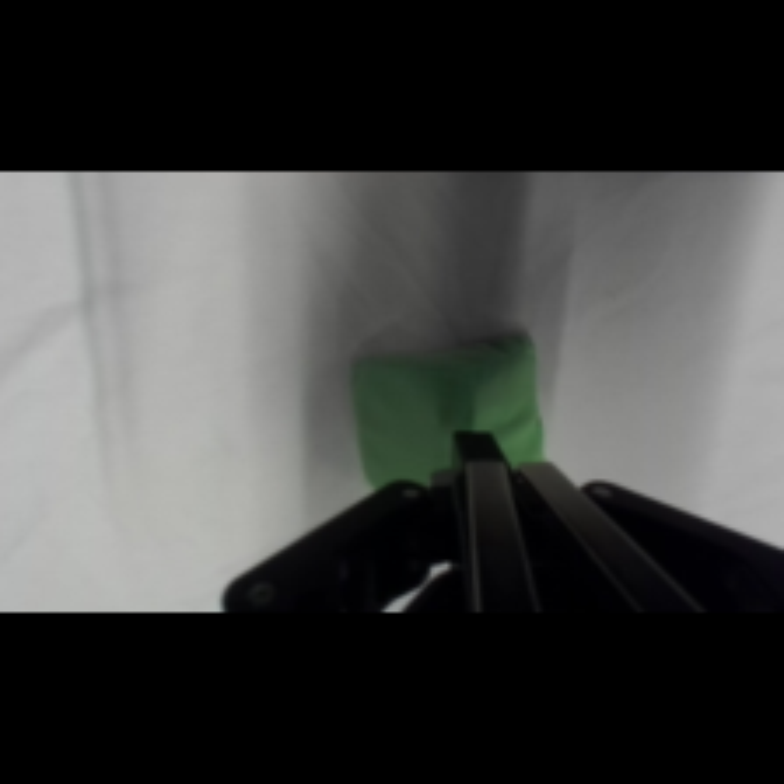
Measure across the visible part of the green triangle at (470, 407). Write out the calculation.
Physical size ≈ 9.2 cm
Edge pixels: (359, 424), (535, 398)
Apparent size = √((535 - 359)² + (424 - 398)²) = 178 px
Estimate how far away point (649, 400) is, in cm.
24.1
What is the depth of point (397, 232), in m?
0.214
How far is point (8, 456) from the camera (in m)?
0.227
